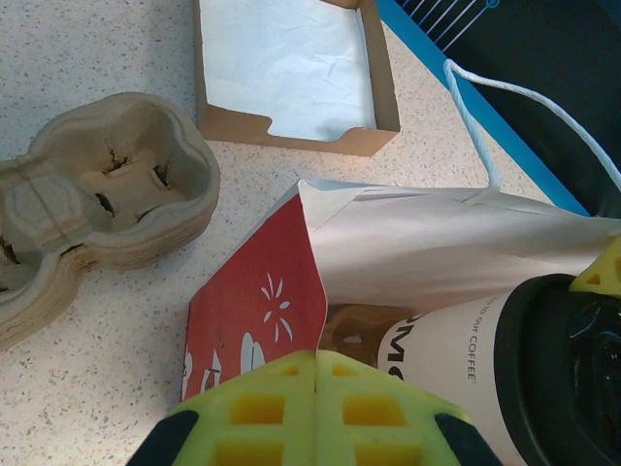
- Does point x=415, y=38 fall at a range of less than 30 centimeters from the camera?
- nope
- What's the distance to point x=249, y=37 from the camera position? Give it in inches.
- 16.0 inches
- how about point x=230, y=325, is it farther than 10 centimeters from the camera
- yep
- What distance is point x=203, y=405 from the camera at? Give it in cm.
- 6.5 centimeters
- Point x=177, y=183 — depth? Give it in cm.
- 28.7 centimeters
